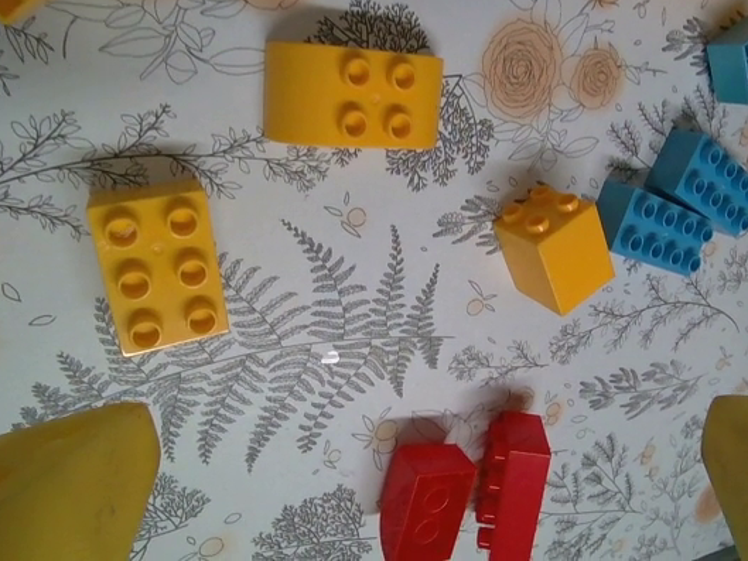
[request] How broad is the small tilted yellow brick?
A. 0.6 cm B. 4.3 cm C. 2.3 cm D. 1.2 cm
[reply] B. 4.3 cm
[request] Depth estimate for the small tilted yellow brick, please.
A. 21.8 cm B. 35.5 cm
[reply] A. 21.8 cm
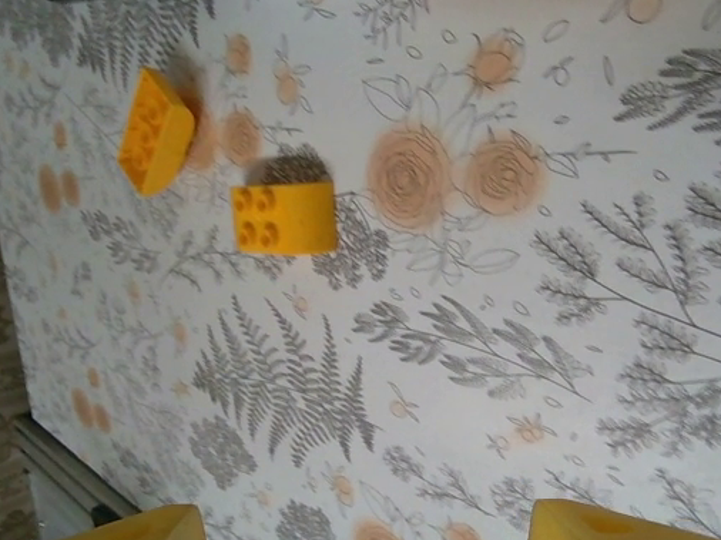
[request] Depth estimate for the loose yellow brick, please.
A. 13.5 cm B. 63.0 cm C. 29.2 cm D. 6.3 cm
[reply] C. 29.2 cm
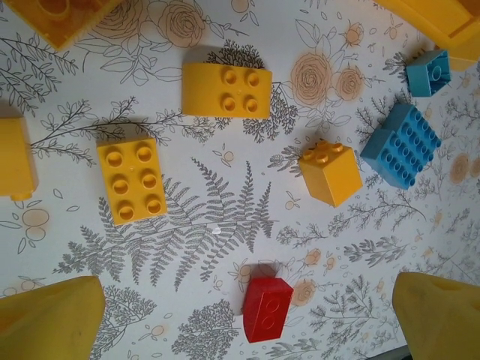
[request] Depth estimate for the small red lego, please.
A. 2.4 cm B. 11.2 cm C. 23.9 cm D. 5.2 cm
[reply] C. 23.9 cm
